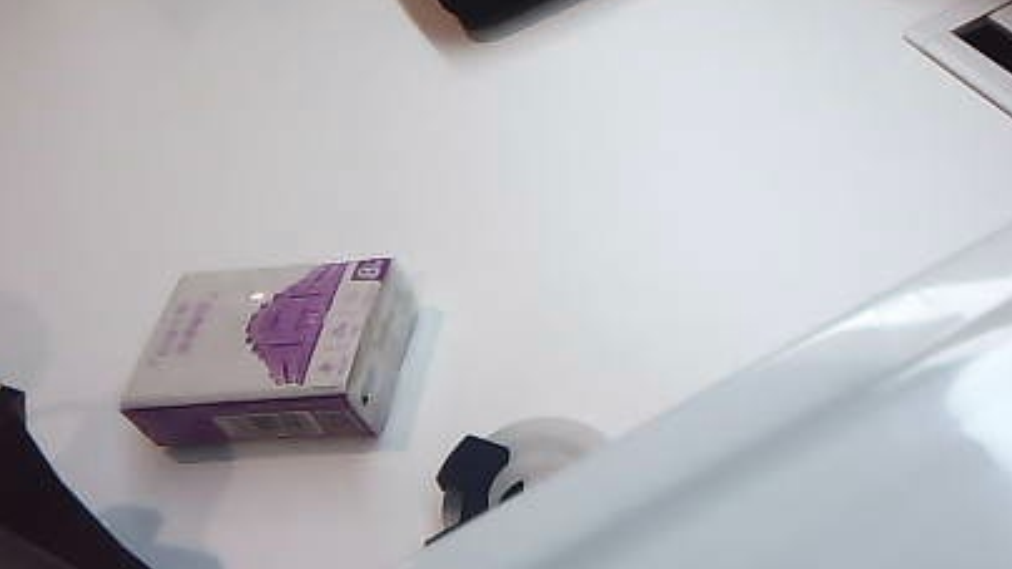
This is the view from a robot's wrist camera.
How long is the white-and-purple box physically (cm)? 8.1
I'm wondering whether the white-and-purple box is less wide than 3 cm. no
